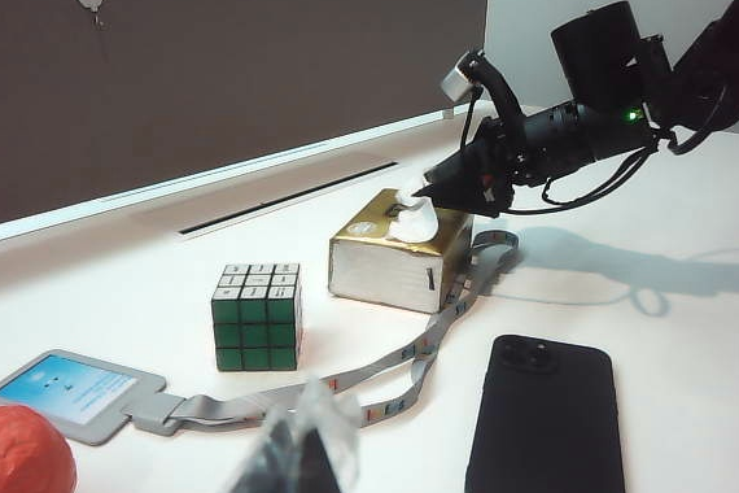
how far forward along the tool axis is the tissue box at x=372, y=267 relative to the finger tips
[cm] No need to be exact. Leave out the unit. 34
Determine whether the tissue box at x=372, y=267 is positioned to the right of the gripper in the frame. (yes/no) Yes.
